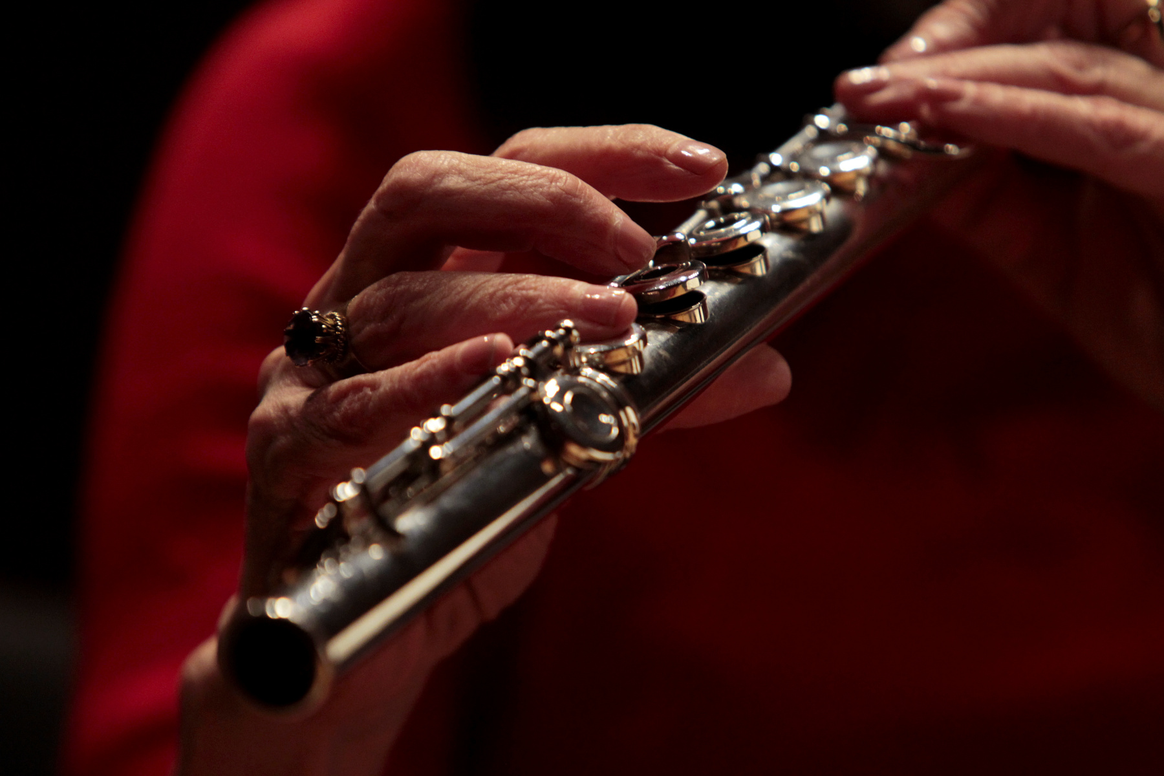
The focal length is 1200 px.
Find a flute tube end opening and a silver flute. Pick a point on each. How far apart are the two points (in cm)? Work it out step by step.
Flute tube end opening: pixel (273, 663), depth ≈ 22.6 cm
Silver flute: pixel (580, 403), depth ≈ 27.3 cm
Offset across the image ≈ 7.5 cm
Depth offset = 27.3 - 22.6 = 4.7 cm
Distance = √(offset across the image² + depth offset²) = √(7.5² + 4.7²) = 8.9 cm
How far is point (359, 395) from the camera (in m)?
0.30
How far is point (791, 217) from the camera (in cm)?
36.2
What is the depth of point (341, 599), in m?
0.23
